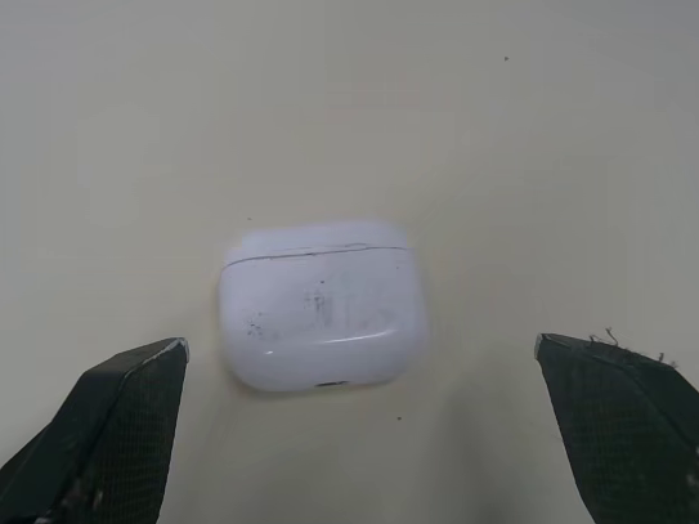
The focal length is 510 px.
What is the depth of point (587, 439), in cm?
8.3
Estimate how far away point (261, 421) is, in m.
0.12
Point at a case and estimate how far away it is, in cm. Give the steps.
Pixel: (318, 310)
Edges: (219, 316), (423, 297)
Size in the image = sqrt((423 - 219)**2 + (316 - 297)**2) = 205 px
Real size ~ 4.4 cm
Depth = focal length * real size / size in the image = 510 * 4.4 / 205 = 10.9 cm
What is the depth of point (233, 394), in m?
0.12
